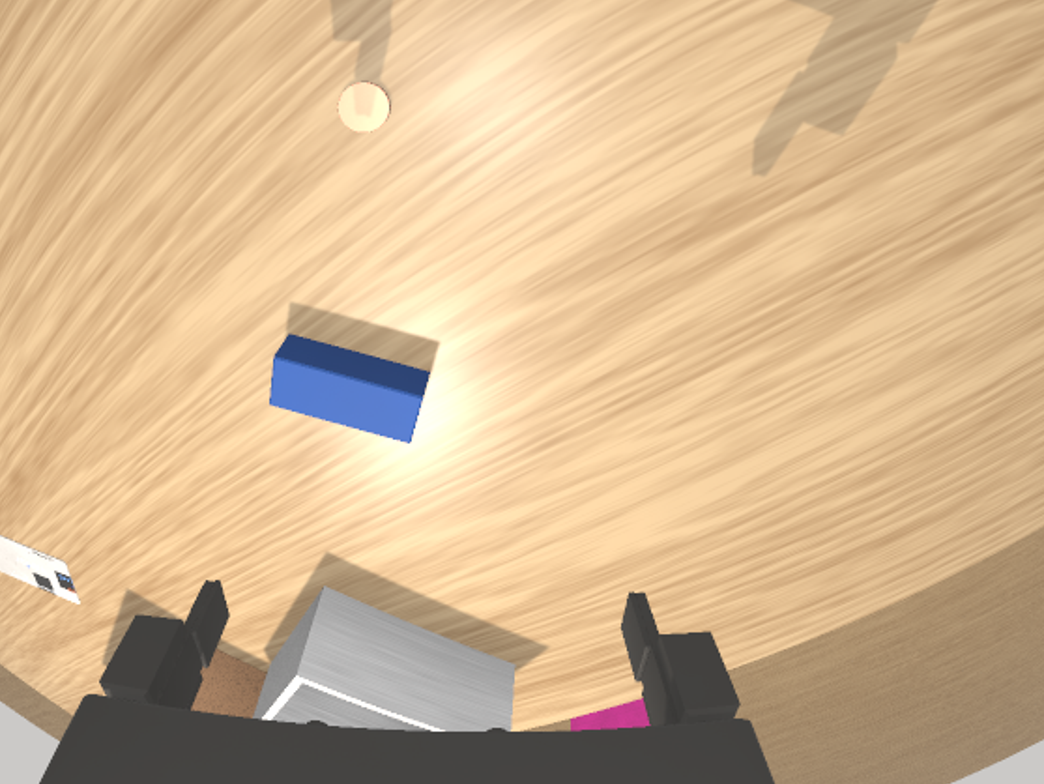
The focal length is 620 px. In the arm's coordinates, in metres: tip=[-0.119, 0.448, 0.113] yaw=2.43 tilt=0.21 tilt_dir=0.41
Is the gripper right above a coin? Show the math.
Coin: pixel (363, 107)
Spot straight below the gripper: (465, 371)
Offset right in the picture ≈ -0.036 m
Offset up in the picture ≈ 0.105 m
Picture right, in the arm's axes = (cos(yaw), sin(yaw)) = (cos(2.43), sin(2.43)) = (-0.757, 0.653)
Picture up, in the arm's axes = (-sin(yaw), cos(yaw)) = (-0.653, -0.757)
Move = offset right × picture right + offset up × picture up = -0.036 × (-0.757, 0.653) + 0.105 × (-0.653, -0.757) = (-0.041, -0.103) m
New position = tip + move = (-0.119, 0.448) + (-0.041, -0.103) = (-0.160, 0.345) m
Distance to move = √((-0.041)² + (-0.103)²) = 0.111 m
Lined up (within 0.02 m)? 0.111 ≥ 0.02, so no
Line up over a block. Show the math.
Block: pixel (347, 388)
Spot straight below the gripper: (465, 371)
Offset right in the picture ≈ -0.044 m
Offset up in the picture ≈ 0.002 m
Picture right, in the arm's axes = (cos(yaw), sin(yaw)) = (cos(2.43), sin(2.43)) = (-0.757, 0.653)
Picture up, in the arm's axes = (-sin(yaw), cos(yaw)) = (-0.653, -0.757)
Move = offset right × picture right + offset up × picture up = -0.044 × (-0.757, 0.653) + 0.002 × (-0.653, -0.757) = (0.032, -0.030) m
New position = tip + move = (-0.119, 0.448) + (0.032, -0.030) = (-0.087, 0.418) m
Distance to move = √(0.032² + (-0.030)²) = 0.044 m
Lined up to begin with (within 0.02 m)? 0.044 ≥ 0.02, so no
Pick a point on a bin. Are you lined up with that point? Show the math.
Bin: pixel (382, 674)
Spot straight below the gripper: (465, 371)
Offset right in the picture ≈ -0.038 m
Offset up in the picture ≈ -0.172 m
Picture right, in the arm's axes = (cos(yaw), sin(yaw)) = (cos(2.43), sin(2.43)) = (-0.757, 0.653)
Picture up, in the arm's axes = (-sin(yaw), cos(yaw)) = (-0.653, -0.757)
Move = offset right × picture right + offset up × picture up = -0.038 × (-0.757, 0.653) + (-0.172) × (-0.653, -0.757) = (0.141, 0.105) m
New position = tip + move = (-0.119, 0.448) + (0.141, 0.105) = (0.022, 0.553) m
Distance to move = √(0.141² + 0.105²) = 0.176 m
Lined up (within 0.02 m)? 0.176 ≥ 0.02, so no
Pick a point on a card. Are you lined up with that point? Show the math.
Card: pixel (30, 566)
Spot straight below the gripper: (465, 371)
Offset right in the picture ≈ -0.326 m
Offset up in the picture ≈ -0.185 m
Picture right, in the arm's axes = (cos(yaw), sin(yaw)) = (cos(2.43), sin(2.43)) = (-0.757, 0.653)
Picture up, in the arm's axes = (-sin(yaw), cos(yaw)) = (-0.653, -0.757)
Move = offset right × picture right + offset up × picture up = -0.326 × (-0.757, 0.653) + (-0.185) × (-0.653, -0.757) = (0.368, -0.073) m
New position = tip + move = (-0.119, 0.448) + (0.368, -0.073) = (0.249, 0.375) m
Distance to move = √(0.368² + (-0.073)²) = 0.375 m
Lined up (within 0.02 m)? 0.375 ≥ 0.02, so no
